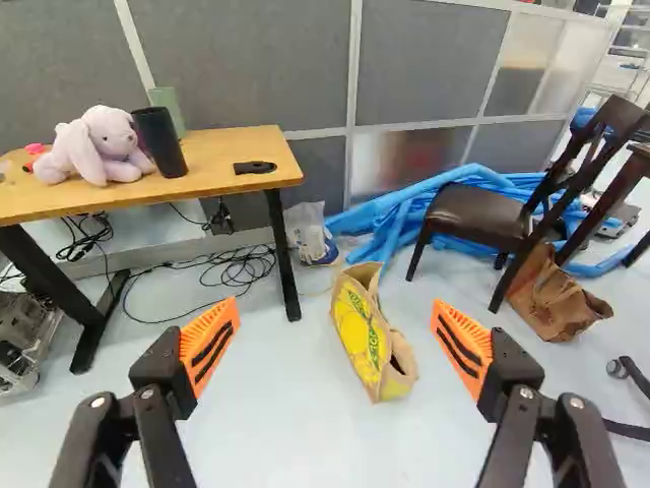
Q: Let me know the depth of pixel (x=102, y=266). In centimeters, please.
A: 134.5 centimeters
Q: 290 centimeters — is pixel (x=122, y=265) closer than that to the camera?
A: Yes
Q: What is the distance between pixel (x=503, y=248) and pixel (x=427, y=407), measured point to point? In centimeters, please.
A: 70.6 centimeters
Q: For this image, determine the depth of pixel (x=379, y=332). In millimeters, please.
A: 842 millimeters
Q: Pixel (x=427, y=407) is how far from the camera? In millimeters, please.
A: 893 millimeters
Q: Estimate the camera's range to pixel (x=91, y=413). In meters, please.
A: 0.095 meters
